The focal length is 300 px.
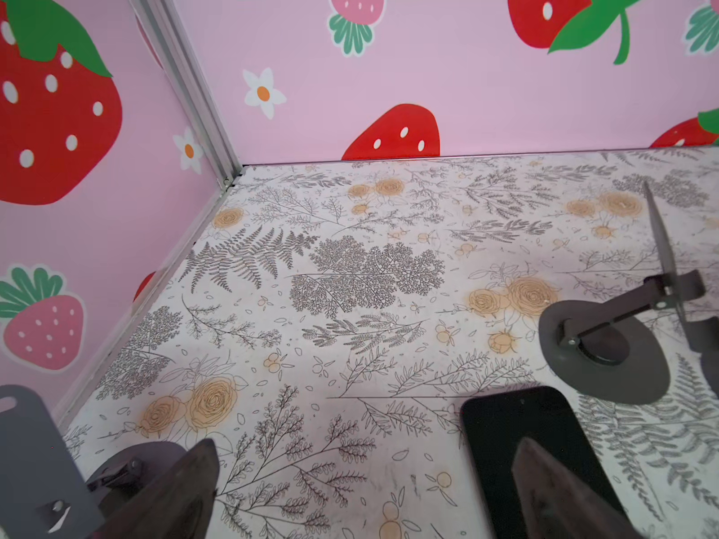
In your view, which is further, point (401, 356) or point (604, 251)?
point (604, 251)

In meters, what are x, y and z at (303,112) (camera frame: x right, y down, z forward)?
(-0.085, -0.220, 0.470)

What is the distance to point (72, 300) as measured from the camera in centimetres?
31.4

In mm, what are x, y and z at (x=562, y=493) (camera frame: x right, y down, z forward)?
(48, 50, 68)

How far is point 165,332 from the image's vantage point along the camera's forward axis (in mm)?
293

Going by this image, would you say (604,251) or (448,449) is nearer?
(448,449)

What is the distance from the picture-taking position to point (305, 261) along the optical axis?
33.3 cm

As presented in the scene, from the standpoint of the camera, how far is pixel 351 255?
329 mm

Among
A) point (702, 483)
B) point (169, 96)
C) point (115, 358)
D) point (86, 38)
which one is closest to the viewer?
point (702, 483)

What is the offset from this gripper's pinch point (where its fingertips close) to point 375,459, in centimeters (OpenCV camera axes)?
(0.9, 6.3, 10.3)

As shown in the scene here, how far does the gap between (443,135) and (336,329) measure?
33.8 cm

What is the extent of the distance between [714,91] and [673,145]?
6.2cm

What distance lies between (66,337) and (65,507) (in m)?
0.23

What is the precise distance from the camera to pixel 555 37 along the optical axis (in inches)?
14.36

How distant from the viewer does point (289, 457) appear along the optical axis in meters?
0.20

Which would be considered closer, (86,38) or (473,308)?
(473,308)

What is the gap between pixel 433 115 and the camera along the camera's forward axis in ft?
1.45

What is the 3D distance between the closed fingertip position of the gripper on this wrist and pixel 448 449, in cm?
12.9

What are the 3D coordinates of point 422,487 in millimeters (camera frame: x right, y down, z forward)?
(39, 127, 181)

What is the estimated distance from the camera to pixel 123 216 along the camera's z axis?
0.37 metres

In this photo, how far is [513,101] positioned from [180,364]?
490mm

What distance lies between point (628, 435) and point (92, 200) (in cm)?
51.0

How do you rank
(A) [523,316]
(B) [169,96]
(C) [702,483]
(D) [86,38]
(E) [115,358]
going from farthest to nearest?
(B) [169,96] > (D) [86,38] > (E) [115,358] > (A) [523,316] > (C) [702,483]

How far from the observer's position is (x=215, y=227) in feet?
1.30

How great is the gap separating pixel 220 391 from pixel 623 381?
0.30m

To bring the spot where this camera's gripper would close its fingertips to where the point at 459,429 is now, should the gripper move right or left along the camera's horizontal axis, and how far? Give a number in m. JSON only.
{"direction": "right", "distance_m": 0.067}

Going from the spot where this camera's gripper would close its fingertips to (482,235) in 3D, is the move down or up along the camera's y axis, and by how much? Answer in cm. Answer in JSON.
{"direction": "up", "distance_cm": 8.8}
